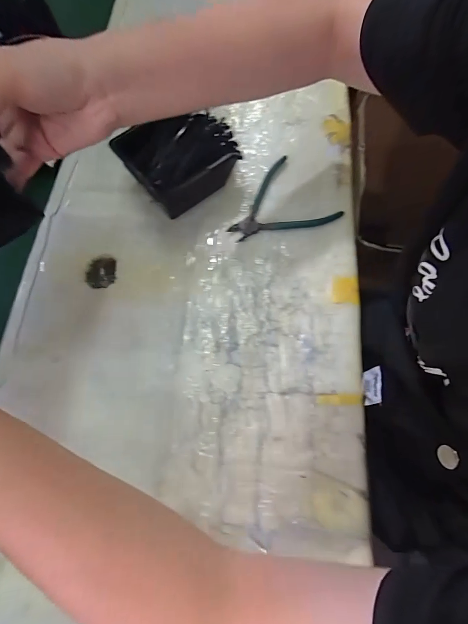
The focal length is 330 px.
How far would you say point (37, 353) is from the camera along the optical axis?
1.271 ft

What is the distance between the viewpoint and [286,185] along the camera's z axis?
0.459m

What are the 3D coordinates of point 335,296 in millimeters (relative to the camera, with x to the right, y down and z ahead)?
(124, -18, 403)

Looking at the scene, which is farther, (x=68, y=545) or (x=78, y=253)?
(x=78, y=253)

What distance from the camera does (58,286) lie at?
424 millimetres

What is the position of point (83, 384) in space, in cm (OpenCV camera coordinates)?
(-17.1, 8.2, 37.7)

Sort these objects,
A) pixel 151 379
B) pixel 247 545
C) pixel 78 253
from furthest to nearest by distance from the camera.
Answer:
1. pixel 78 253
2. pixel 151 379
3. pixel 247 545

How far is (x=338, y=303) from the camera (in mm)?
399

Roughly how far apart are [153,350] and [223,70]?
287 mm

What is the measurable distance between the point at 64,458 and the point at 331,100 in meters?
0.554

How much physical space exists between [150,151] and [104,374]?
287 millimetres

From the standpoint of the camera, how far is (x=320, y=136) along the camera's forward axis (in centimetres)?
48.6

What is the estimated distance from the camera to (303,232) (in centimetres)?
43.2

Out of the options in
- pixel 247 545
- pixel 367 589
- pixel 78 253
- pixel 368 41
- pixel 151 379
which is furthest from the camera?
pixel 78 253

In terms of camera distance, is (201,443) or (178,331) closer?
(201,443)

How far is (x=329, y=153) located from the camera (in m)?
0.477

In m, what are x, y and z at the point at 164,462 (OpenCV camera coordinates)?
(-0.074, 0.160, 0.352)

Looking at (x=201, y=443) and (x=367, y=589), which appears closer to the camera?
(x=367, y=589)

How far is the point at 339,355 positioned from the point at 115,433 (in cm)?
26.3

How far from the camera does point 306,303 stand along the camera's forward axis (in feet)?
1.319

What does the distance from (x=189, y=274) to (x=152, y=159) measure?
156 millimetres

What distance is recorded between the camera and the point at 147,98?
0.879ft

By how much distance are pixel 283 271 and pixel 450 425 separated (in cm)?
24.0
